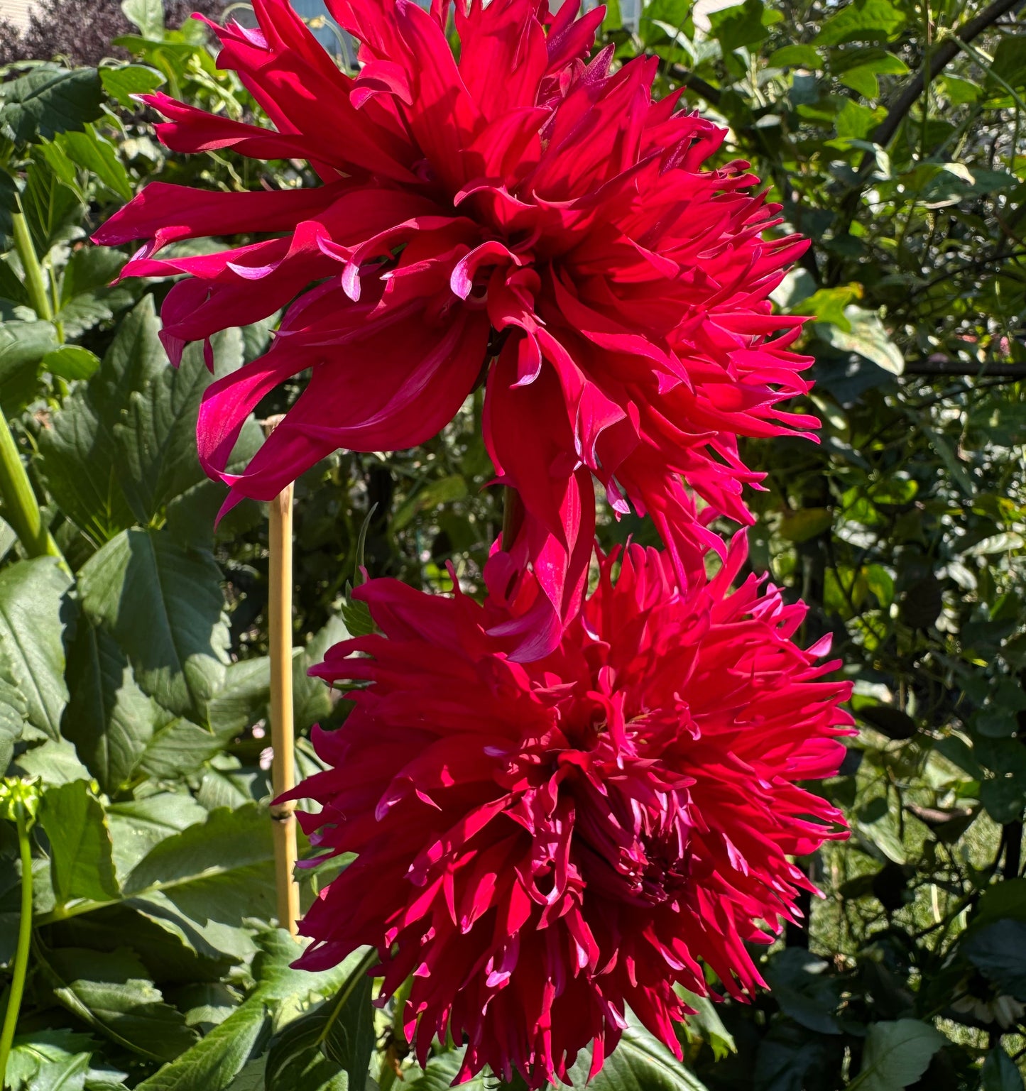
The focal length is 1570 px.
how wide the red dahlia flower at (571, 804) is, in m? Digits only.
0.218
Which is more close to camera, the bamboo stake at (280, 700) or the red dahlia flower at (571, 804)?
red dahlia flower
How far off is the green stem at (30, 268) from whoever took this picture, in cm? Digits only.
83.6
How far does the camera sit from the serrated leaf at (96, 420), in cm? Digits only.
79.1
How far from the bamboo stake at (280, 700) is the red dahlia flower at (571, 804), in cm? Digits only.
16.3
